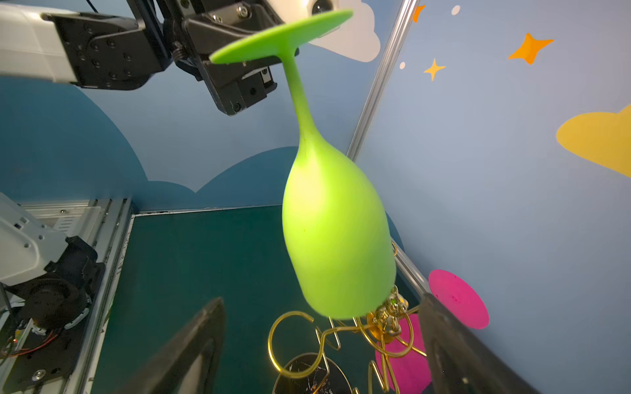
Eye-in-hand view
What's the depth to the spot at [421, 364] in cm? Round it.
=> 31 centimetres.
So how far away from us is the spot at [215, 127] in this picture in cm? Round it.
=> 65 centimetres.
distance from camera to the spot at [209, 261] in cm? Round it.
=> 57 centimetres.
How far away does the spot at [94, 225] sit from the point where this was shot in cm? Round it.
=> 56 centimetres.
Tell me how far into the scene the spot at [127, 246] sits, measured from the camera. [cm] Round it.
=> 55 centimetres.
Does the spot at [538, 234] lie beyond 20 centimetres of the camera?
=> Yes.
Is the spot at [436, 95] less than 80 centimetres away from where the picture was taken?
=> Yes.
